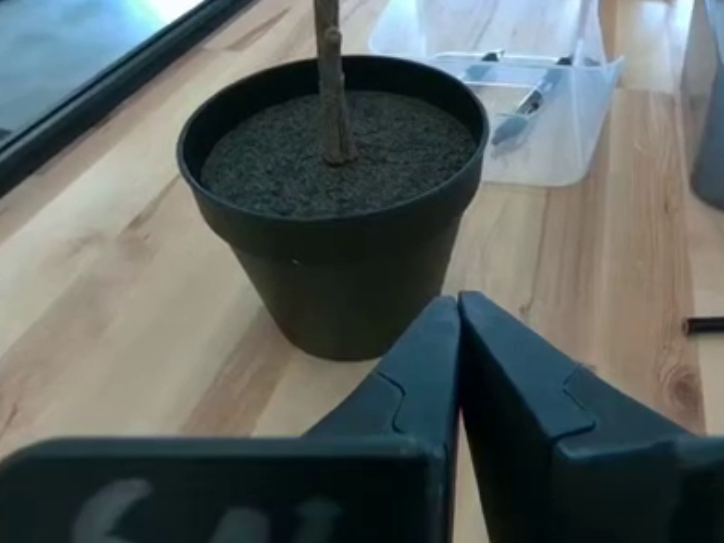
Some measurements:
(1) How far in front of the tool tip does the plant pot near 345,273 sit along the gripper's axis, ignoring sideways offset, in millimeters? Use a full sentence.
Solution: The remaining forward travel before the fingers are even with the plant pot near 345,273 is 101 mm.
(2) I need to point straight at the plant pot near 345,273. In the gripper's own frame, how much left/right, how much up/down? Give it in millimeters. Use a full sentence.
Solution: The alignment correction needed for the plant pot near 345,273 in the tool frame is 30 mm left and 38 mm down.
